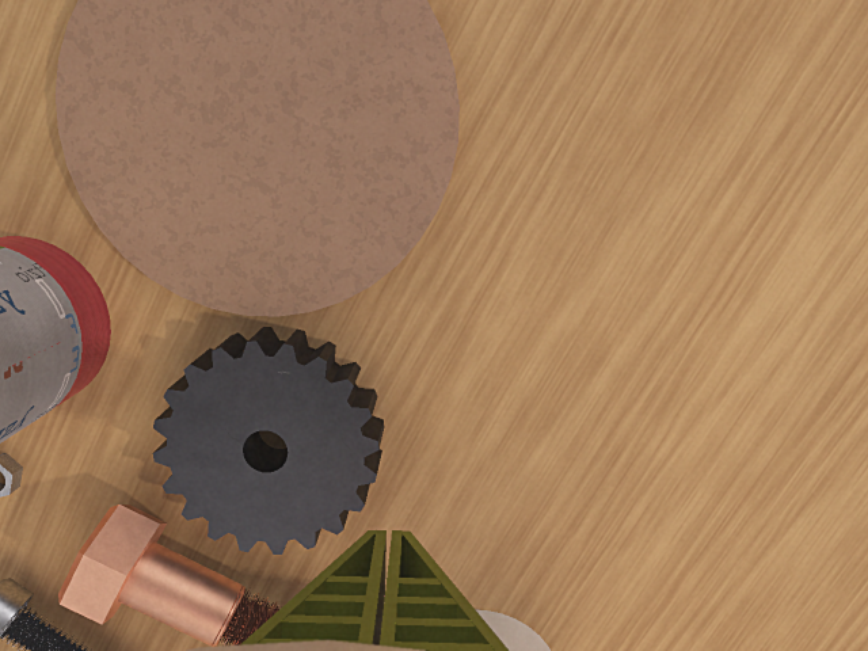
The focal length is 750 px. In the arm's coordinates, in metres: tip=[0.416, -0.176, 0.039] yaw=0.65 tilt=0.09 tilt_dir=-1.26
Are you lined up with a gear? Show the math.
Gear: at (257, 471)
Going straight down, the gripper lands at: (404, 454)
Error right in the picture ≈ -0.034 m
Error up in the picture ≈ 0.000 m
Picture right, in the arm's axes = (cos(yaw), sin(yaw)) = (cos(0.65), sin(0.65)) = (0.796, 0.605)
Picture up, in the arm's axes = (-sin(yaw), cos(yaw)) = (-0.605, 0.796)
Move = error right · picture right + error up · picture up = -0.034 · (0.796, 0.605) + 0.000 · (-0.605, 0.796) = (-0.027, -0.021) m
Goal = tip + move = (0.416, -0.176) + (-0.027, -0.021) = (0.389, -0.197) m
Distance to move = √((-0.027)² + (-0.021)²) = 0.034 m
Lined up (within 0.02 m)? 0.034 ≥ 0.02, so no
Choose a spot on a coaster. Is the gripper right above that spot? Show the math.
Coaster: at (259, 141)
Going straight down, the gripper lands at: (404, 454)
Error right in the picture ≈ -0.035 m
Error up in the picture ≈ 0.075 m
Picture right, in the arm's axes = (cos(yaw), sin(yaw)) = (cos(0.65), sin(0.65)) = (0.796, 0.605)
Picture up, in the arm's axes = (-sin(yaw), cos(yaw)) = (-0.605, 0.796)
Move = error right · picture right + error up · picture up = -0.035 · (0.796, 0.605) + 0.075 · (-0.605, 0.796) = (-0.073, 0.039) m
Goal = tip + move = (0.416, -0.176) + (-0.073, 0.039) = (0.343, -0.137) m
Distance to move = √((-0.073)² + 0.039²) = 0.083 m
Lined up (within 0.02 m)? 0.083 ≥ 0.02, so no
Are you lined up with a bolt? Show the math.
Bolt: at (158, 582)
Going straight down, the gripper lands at: (404, 454)
Error right in the picture ≈ -0.057 m
Error up in the picture ≈ -0.027 m
Picture right, in the arm's axes = (cos(yaw), sin(yaw)) = (cos(0.65), sin(0.65)) = (0.796, 0.605)
Picture up, in the arm's axes = (-sin(yaw), cos(yaw)) = (-0.605, 0.796)
Move = error right · picture right + error up · picture up = -0.057 · (0.796, 0.605) + (-0.027) · (-0.605, 0.796) = (-0.029, -0.056) m
Goal = tip + move = (0.416, -0.176) + (-0.029, -0.056) = (0.387, -0.232) m
Distance to move = √((-0.029)² + (-0.056)²) = 0.063 m
Lined up (within 0.02 m)? 0.063 ≥ 0.02, so no
